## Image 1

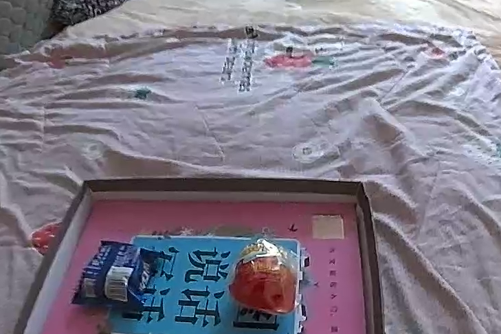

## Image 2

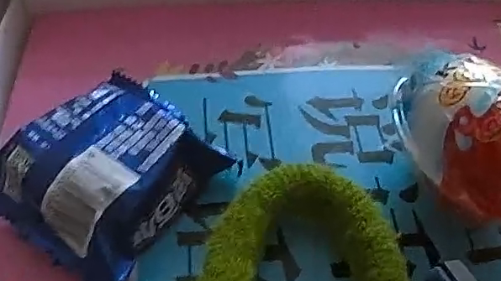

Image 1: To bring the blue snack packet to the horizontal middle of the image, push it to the right.
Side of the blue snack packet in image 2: left.
